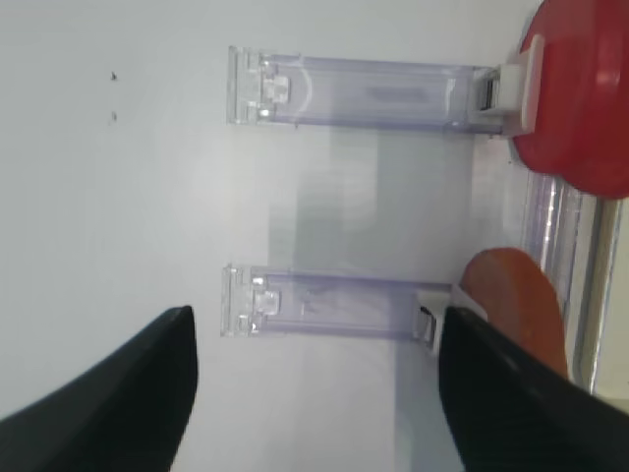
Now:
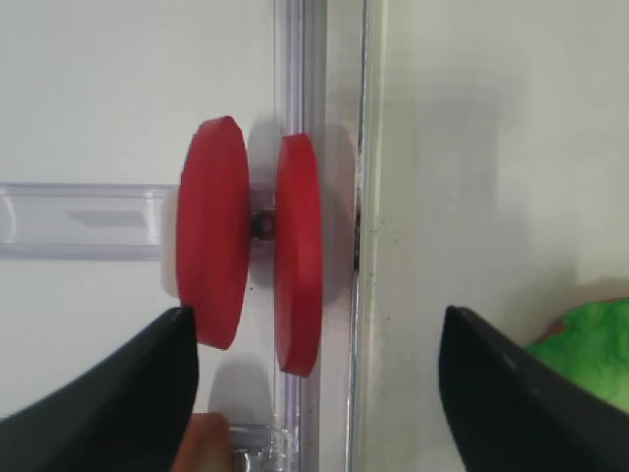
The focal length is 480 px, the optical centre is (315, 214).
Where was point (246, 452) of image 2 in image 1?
hidden
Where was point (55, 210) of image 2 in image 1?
[350, 86]
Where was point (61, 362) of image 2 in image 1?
[339, 220]
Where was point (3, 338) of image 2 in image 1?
[291, 197]
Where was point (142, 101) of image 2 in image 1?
out of view
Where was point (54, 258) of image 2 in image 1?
[344, 128]
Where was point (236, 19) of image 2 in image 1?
out of view
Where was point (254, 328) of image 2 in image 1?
[507, 197]
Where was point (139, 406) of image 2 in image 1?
on the gripper
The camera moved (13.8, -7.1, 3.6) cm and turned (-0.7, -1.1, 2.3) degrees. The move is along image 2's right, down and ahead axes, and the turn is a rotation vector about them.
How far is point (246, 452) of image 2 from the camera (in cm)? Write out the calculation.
Same point in image 1: hidden, so can't triangulate
Estimated depth ≈ 23.3 cm
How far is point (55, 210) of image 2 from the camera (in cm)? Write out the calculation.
Same point in image 1: (350, 86)
Lens distortion: small
Corrected for the turn = (350, 86) rotated by (0.7, 1.1, -2.3) degrees = (354, 78)
Parallax in x = 354 - 55 = 299 px
Pixels from centre = 354 - 315 = 39 px
Depth = (focal length · move right - pixels from centre · move ahead) / parallax = (480 · 13.8 - 39 · 3.6) / 299 = (6624 - 140.4) / 299 = 6483.6 / 299 = 21.7 cm
